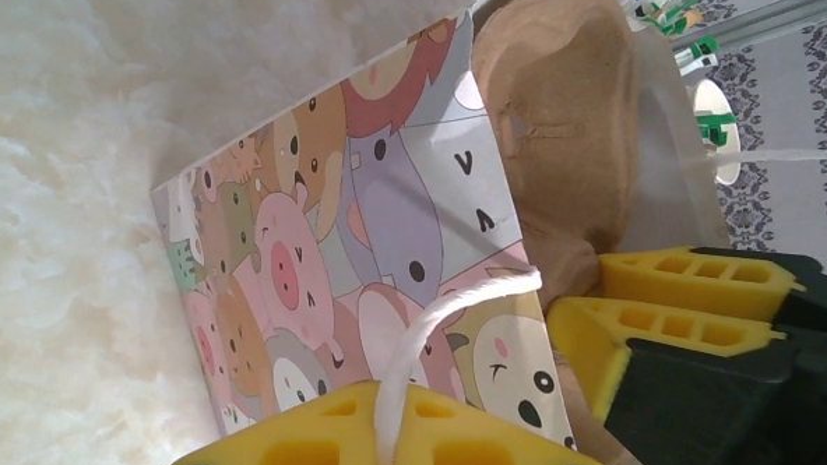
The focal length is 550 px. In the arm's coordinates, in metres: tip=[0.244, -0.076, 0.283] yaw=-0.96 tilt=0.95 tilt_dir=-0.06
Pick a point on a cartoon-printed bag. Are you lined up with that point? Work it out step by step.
Cartoon-printed bag: pixel (349, 233)
Where the gripper would land, going straight down: (57, 359)
Error right in the image ≈ 0.033 m
Error up in the image ≈ 0.043 m
Image right, in the arm's axes = (cos(yaw), sin(yaw)) = (cos(-0.96), sin(-0.96)) = (0.574, -0.819)
Image up, in the arm's axes = (-sin(yaw), cos(yaw)) = (0.819, 0.574)
Move = error right × image right + error up × image up = 0.033 × (0.574, -0.819) + 0.043 × (0.819, 0.574) = (0.054, -0.002) m
Target = tip + move = (0.244, -0.076) + (0.054, -0.002) = (0.298, -0.078) m
Length of the move = √(0.054² + (-0.002)²) = 0.054 m
Lined up (within 0.02 m)? 0.054 ≥ 0.02, so no
